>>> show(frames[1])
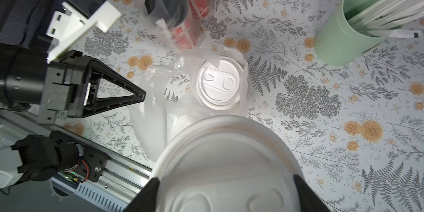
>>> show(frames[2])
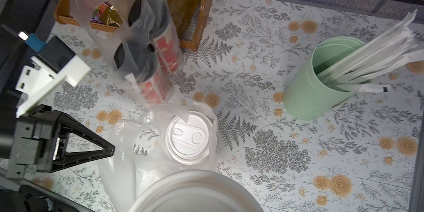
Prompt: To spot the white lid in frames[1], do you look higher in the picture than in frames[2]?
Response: yes

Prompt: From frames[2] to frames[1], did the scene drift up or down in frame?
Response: up

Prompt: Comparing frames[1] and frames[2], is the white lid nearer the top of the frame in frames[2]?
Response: no

